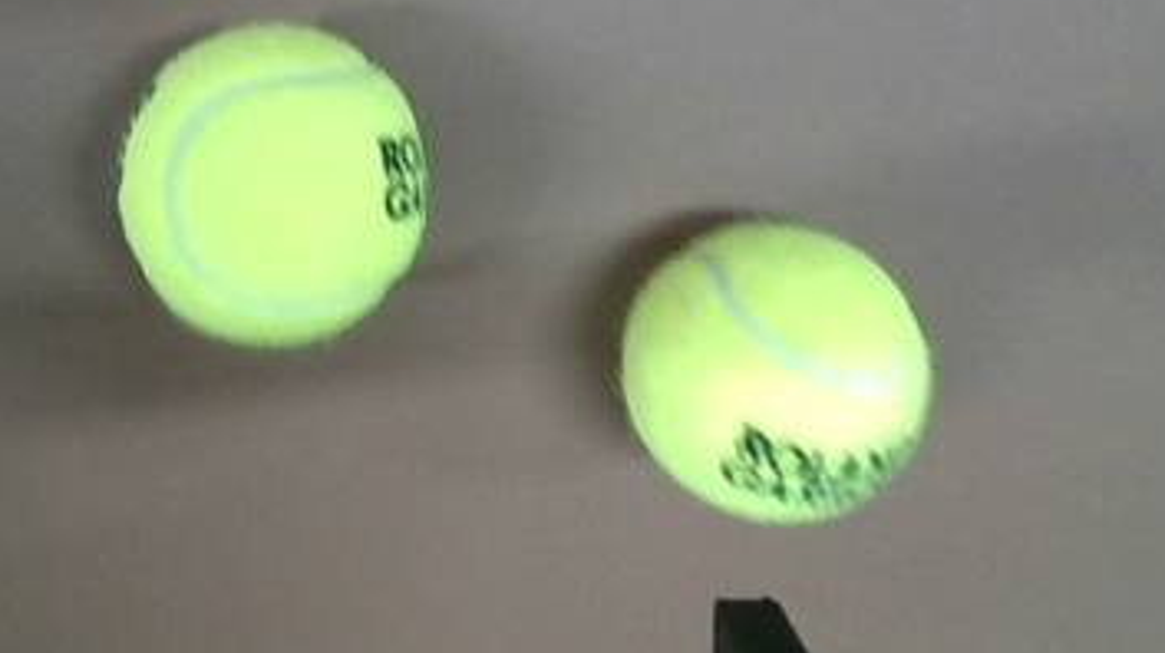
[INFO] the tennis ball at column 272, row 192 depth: 24.8 cm.
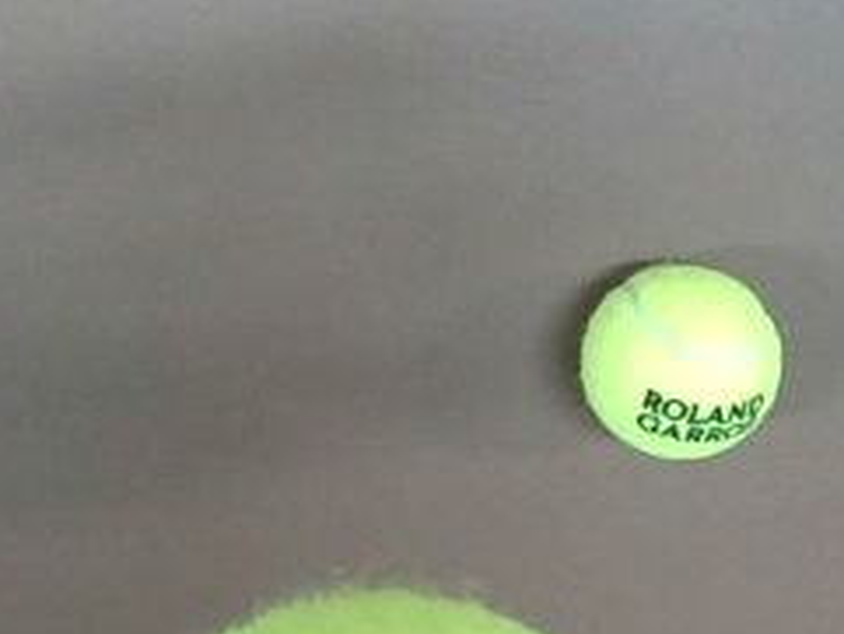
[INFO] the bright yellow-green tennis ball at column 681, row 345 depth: 43.9 cm.
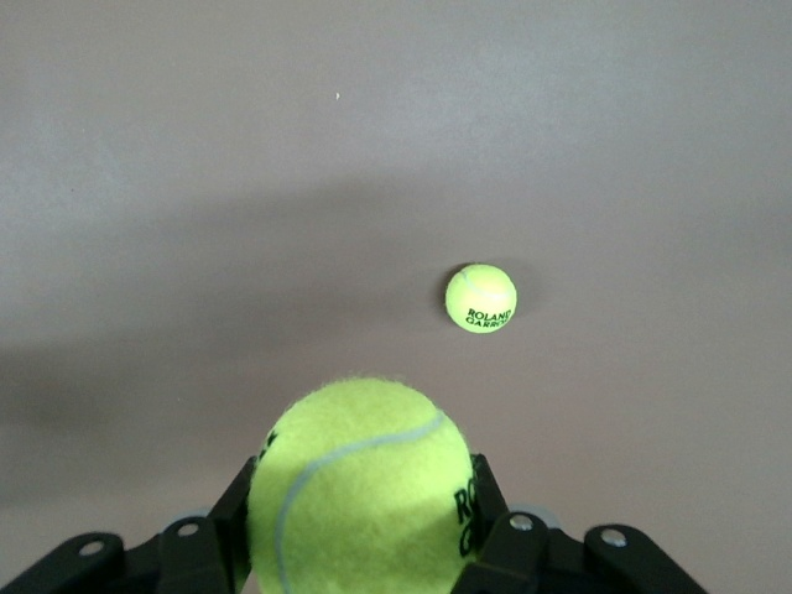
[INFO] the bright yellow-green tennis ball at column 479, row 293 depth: 44.0 cm.
